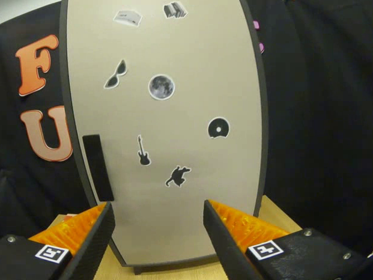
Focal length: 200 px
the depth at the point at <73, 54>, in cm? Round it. 26 cm.
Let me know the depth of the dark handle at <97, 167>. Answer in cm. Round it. 31 cm.
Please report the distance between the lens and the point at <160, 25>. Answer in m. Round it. 0.27 m.
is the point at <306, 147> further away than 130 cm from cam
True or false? False.
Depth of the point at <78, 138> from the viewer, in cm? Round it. 29 cm.
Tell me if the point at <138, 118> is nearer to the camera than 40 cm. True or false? True.
